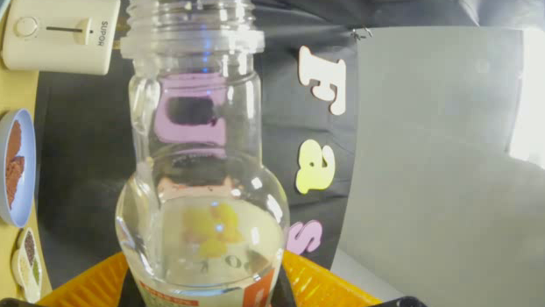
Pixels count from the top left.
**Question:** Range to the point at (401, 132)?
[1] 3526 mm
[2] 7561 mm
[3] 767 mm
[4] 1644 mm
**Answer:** 4

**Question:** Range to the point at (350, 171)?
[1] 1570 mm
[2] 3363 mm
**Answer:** 1

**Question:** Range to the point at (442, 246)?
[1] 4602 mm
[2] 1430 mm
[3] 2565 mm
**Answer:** 2

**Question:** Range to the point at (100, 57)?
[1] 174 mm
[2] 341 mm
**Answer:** 2

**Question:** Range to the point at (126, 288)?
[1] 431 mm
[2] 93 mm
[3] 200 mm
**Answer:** 2

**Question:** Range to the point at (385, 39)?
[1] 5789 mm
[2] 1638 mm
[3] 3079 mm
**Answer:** 2

